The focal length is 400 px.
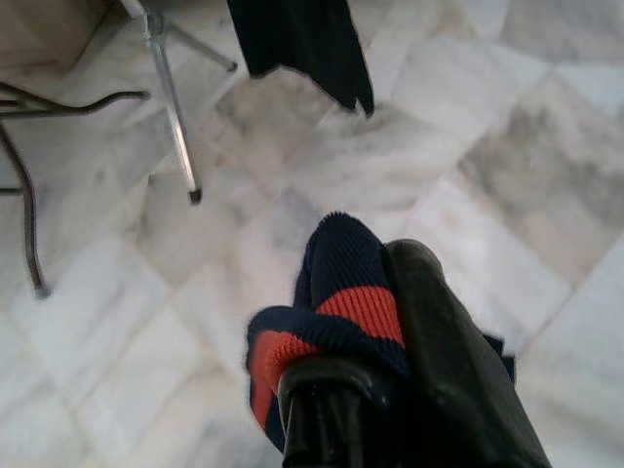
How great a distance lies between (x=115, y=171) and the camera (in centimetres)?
100.9

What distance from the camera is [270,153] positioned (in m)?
0.937

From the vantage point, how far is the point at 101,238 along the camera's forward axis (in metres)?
0.912

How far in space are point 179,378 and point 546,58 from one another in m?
1.064

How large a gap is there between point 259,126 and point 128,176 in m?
0.357

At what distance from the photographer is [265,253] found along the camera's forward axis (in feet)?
2.675

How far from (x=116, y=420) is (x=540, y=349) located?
0.752m

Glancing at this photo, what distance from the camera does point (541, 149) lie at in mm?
808

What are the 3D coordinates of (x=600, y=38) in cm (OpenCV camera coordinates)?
(66.9, -44.3, 91.3)

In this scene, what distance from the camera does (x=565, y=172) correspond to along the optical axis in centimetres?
77.4

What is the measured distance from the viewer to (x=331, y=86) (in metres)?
0.749

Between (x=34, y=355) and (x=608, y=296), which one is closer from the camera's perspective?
(x=608, y=296)

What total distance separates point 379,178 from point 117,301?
0.620 m

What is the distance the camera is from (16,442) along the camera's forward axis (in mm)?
741

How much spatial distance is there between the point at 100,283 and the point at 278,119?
563 millimetres

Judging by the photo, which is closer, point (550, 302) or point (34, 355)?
point (550, 302)

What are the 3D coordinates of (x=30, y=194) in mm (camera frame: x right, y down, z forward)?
(-608, -74, 840)

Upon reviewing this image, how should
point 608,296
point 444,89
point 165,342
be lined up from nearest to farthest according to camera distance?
point 608,296 < point 165,342 < point 444,89

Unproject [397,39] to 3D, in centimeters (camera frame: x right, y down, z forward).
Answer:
(22.7, -50.9, 105.0)

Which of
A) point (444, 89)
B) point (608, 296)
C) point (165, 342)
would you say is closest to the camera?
point (608, 296)

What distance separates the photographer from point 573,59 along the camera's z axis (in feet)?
2.947

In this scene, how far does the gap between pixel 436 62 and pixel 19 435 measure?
1.208m
